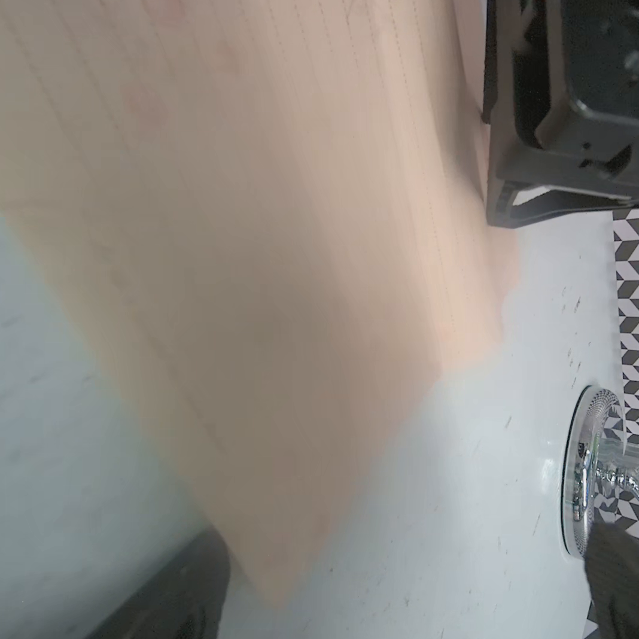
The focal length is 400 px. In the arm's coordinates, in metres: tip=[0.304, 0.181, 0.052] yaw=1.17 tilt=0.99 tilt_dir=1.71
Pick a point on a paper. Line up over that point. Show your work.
Paper: pixel (208, 115)
Where the gripper would land: (283, 494)
Error right in the image ≈ -0.024 m
Error up in the image ≈ 0.091 m
Image right, in the arm's axes = (cos(yaw), sin(yaw)) = (cos(1.17), sin(1.17)) = (0.390, 0.921)
Image up, in the arm's axes = (-sin(yaw), cos(yaw)) = (-0.921, 0.390)
Move = error right × image right + error up × image up = -0.024 × (0.390, 0.921) + 0.091 × (-0.921, 0.390) = (-0.093, 0.013) m
Target = tip + move = (0.304, 0.181) + (-0.093, 0.013) = (0.211, 0.194) m
Distance to move = √((-0.093)² + 0.013²) = 0.094 m
Already lined up (within 0.02 m)? 0.094 ≥ 0.02, so no
